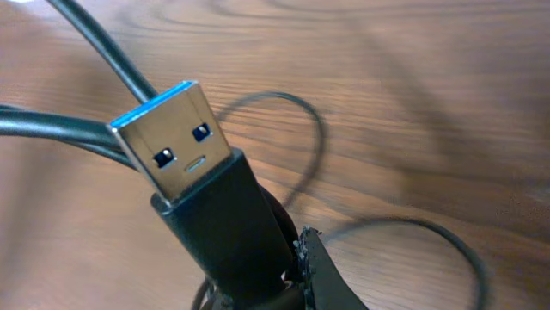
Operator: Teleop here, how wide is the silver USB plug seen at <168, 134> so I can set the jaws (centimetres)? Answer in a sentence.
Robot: Measured across, the silver USB plug seen at <168, 134> comes to 2.3cm.
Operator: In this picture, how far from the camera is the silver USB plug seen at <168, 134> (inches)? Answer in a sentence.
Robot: The silver USB plug seen at <168, 134> is at a depth of 2.7in.
